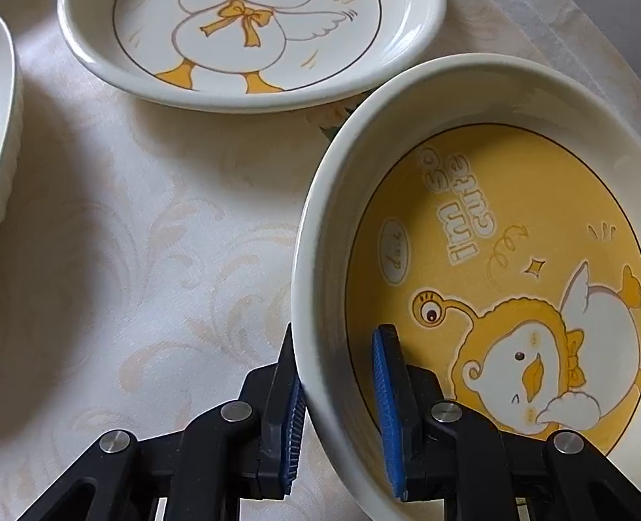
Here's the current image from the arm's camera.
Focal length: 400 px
Where in the image can you see the cream patterned cloth? Answer "none" if you can't see it.
(x=134, y=240)

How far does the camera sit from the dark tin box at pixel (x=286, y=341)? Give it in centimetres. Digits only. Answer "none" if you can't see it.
none

What's the range from the camera to the deep yellow duck plate at pixel (x=506, y=253)? Give it in centimetres. Digits only. Answer "none" if you can't see it.
14.3

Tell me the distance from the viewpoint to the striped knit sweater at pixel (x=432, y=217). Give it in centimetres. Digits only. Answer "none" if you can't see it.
none

